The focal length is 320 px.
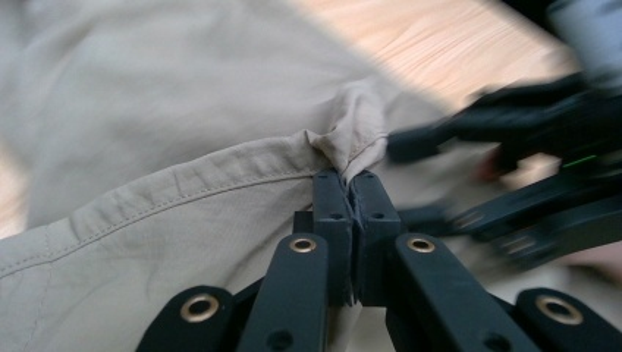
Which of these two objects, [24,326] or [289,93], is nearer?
[24,326]

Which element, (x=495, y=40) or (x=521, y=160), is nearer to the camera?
(x=521, y=160)

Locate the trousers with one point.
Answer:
(351, 144)

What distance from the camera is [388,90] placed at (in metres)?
0.262

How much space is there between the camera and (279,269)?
0.064 m

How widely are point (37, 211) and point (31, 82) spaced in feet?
0.303

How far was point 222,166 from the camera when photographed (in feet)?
0.590

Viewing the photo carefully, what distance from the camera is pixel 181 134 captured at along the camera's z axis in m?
0.195

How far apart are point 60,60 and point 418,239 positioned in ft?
0.809

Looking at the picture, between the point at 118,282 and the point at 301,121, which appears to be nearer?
the point at 118,282

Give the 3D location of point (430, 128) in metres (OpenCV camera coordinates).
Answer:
(0.074, -0.030, 0.197)

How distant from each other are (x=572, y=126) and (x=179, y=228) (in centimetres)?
19.8

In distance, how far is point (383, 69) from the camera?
27.6 centimetres

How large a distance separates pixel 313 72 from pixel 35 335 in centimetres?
22.3

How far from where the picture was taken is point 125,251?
0.493 feet

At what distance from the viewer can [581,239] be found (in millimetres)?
132

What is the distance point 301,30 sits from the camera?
28.3 centimetres

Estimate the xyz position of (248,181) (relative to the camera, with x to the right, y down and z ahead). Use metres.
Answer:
(-0.036, 0.003, 0.182)
